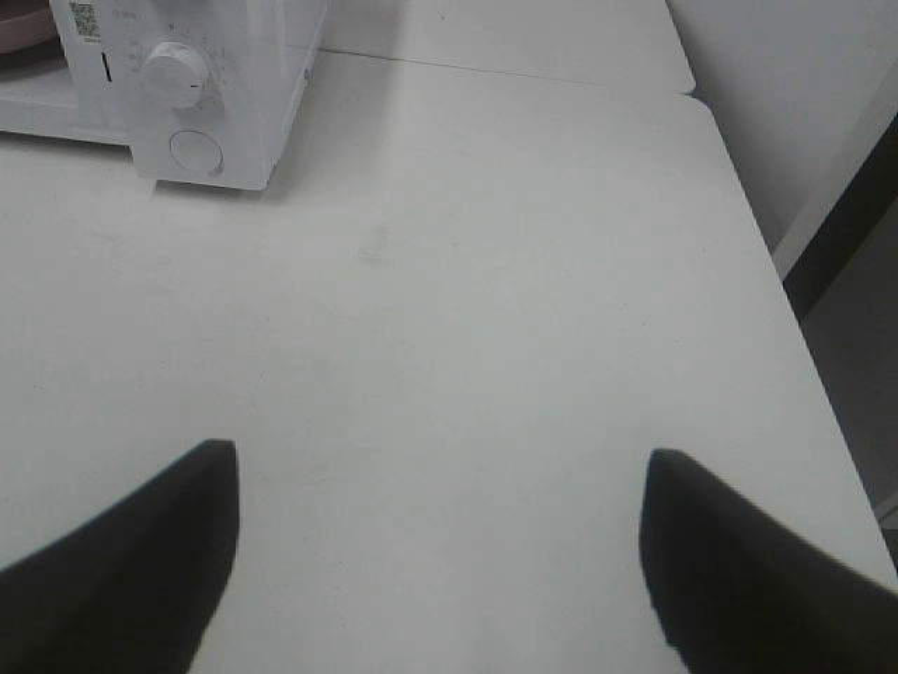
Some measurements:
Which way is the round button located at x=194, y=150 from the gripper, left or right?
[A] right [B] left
B
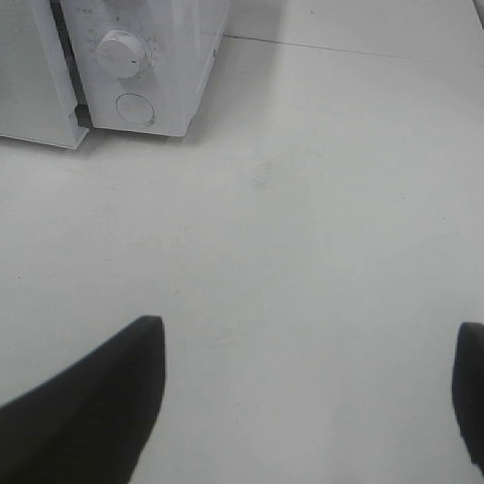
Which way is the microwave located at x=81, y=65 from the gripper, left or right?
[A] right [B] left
B
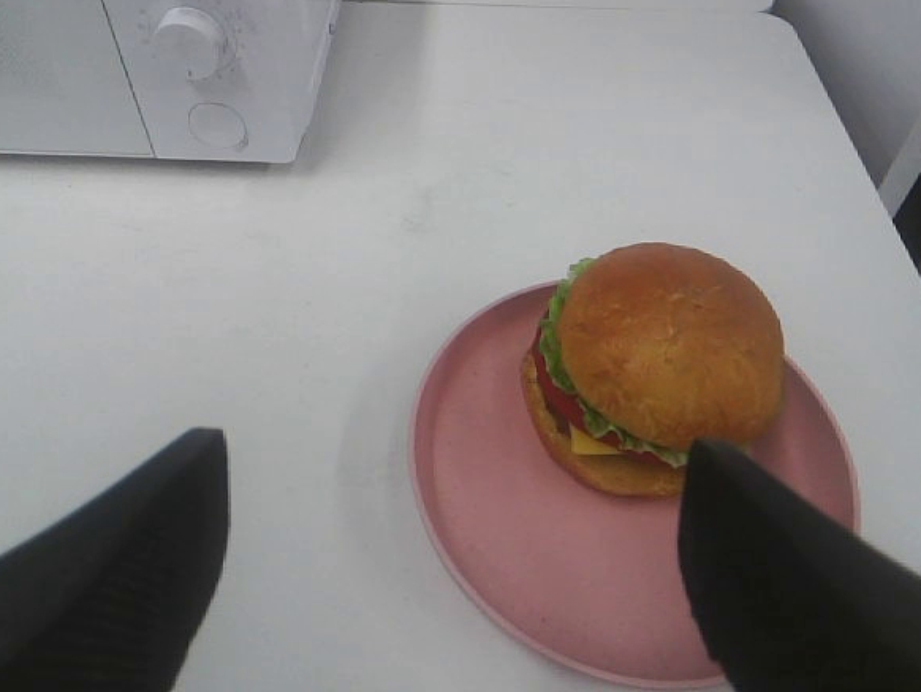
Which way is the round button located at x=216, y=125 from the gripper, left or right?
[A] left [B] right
A
